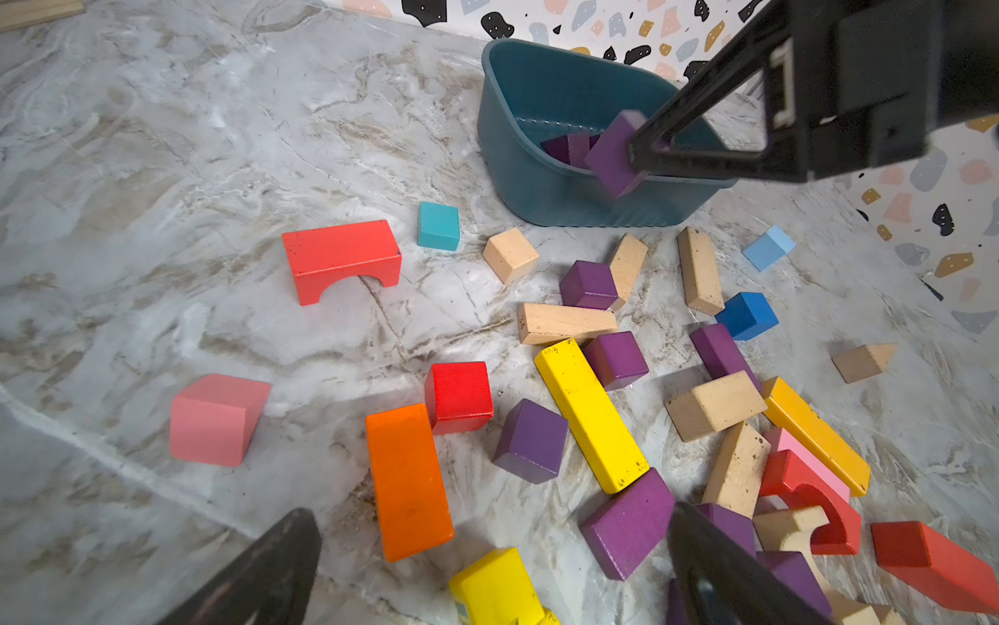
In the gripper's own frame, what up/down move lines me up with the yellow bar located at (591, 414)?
Down by 5.7 cm.

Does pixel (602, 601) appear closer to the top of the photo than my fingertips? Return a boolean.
False.

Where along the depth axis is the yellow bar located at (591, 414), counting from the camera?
21.4 cm.

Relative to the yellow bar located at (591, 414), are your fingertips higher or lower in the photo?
Lower.

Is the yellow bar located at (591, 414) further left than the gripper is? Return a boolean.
False

